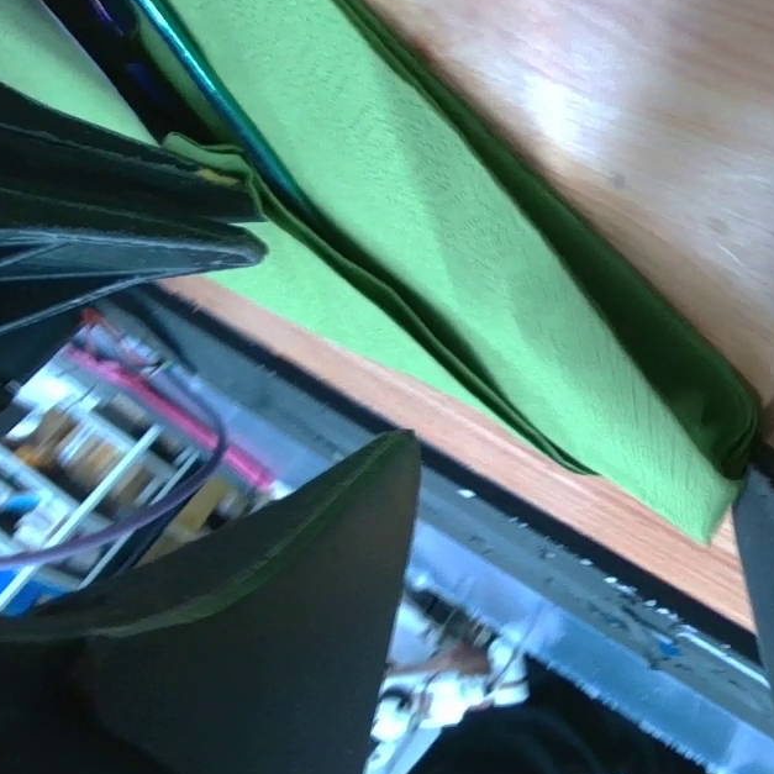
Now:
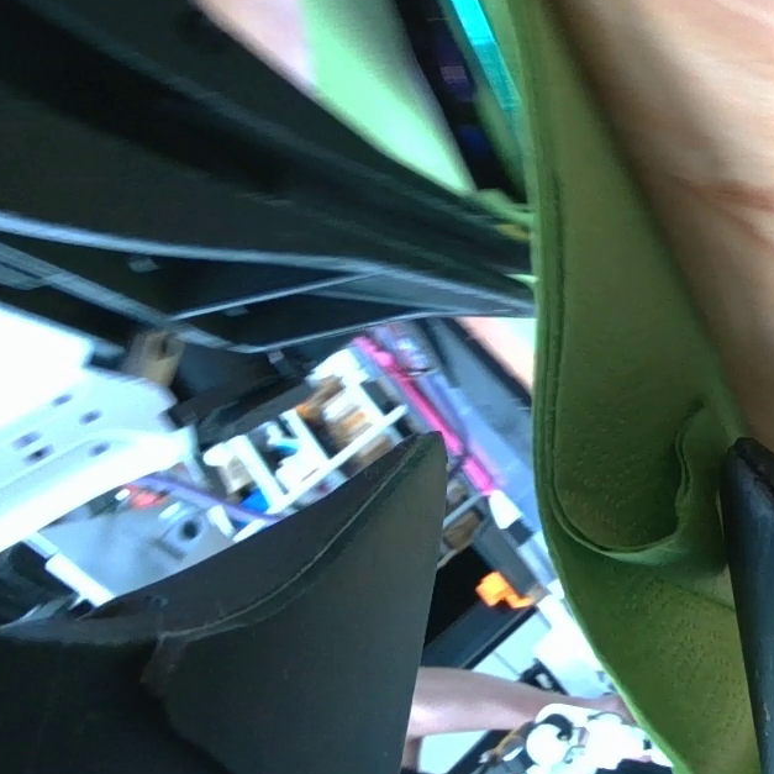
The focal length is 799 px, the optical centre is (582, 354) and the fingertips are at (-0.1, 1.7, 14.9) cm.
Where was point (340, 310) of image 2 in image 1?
[28, 294]
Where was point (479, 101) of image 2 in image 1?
[142, 33]
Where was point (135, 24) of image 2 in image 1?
out of view
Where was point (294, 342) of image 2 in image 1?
out of view
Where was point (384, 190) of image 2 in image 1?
[48, 148]
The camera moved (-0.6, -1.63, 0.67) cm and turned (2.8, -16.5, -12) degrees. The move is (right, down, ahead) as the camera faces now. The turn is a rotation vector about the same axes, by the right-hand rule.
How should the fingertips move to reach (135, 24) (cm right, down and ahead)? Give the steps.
Match in image 1: out of view, so can't triangulate
Estimated depth ≈ 13.5 cm
Right of the camera ≈ -7.7 cm
Down from the camera ≈ -5.7 cm
Offset = (right, down, depth) − fingertips = (-7.7, -5.7, 13.5) − (-0.1, 1.7, 14.9) = (-7.6, -7.4, -1.4) cm
Would the fingertips close on that exact spot? no
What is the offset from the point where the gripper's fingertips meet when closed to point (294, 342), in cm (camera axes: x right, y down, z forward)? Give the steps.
Match in image 1: out of view, so can't triangulate
Estimated depth ≈ 19.5 cm
Right of the camera = (x − centre x) × depth ÷ focal length = (294 − 582) × 19.5 ÷ 799 = -7.0 cm
Down from the camera = (y − centre y) × depth ÷ focal length = (342 − 354) × 19.5 ÷ 799 = -0.3 cm
Offset = (right, down, depth) − fingertips = (-7.0, -0.3, 19.5) − (-0.1, 1.7, 14.9) = (-6.9, -2.0, 4.6) cm
Would the fingertips close on that exact spot? no
